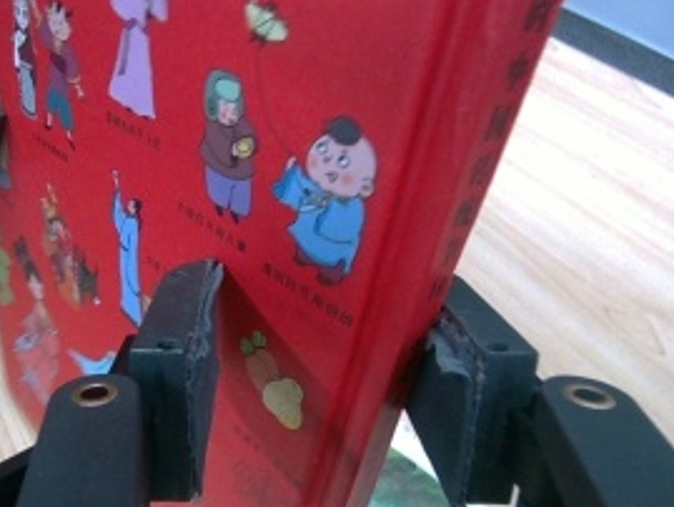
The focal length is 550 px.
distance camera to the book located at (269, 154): 7.6 centimetres
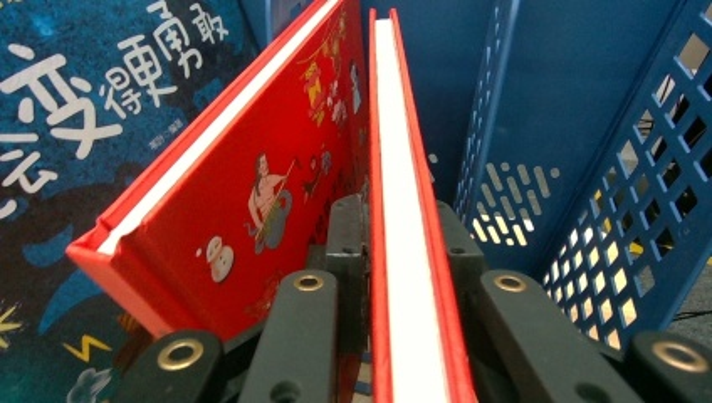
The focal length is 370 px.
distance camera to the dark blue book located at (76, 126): 13.7 centimetres
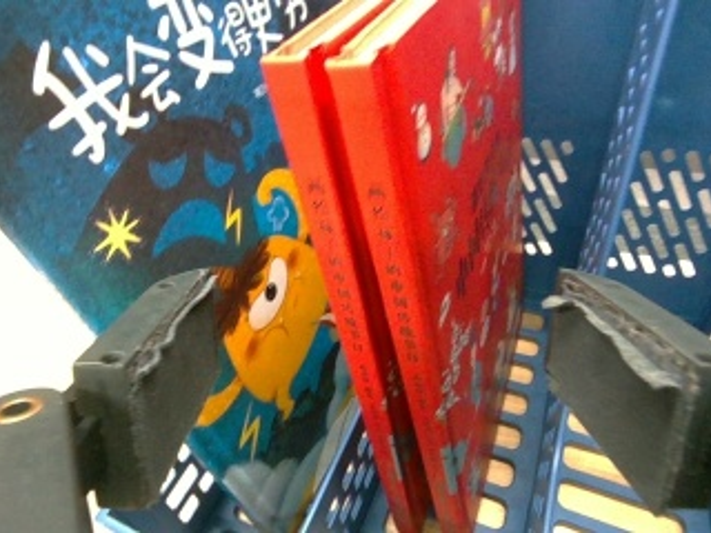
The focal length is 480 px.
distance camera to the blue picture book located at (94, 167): 14.6 centimetres
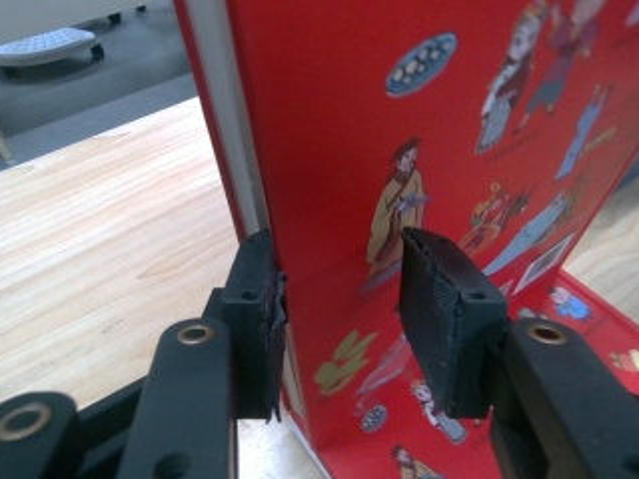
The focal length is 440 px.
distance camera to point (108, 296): 27.7 centimetres
